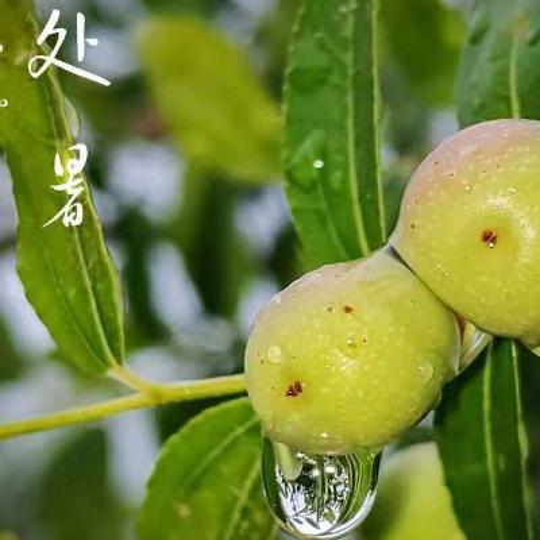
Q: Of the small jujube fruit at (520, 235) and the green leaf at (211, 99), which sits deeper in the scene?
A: The green leaf.
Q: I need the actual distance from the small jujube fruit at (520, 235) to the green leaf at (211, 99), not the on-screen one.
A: 3.6 in.
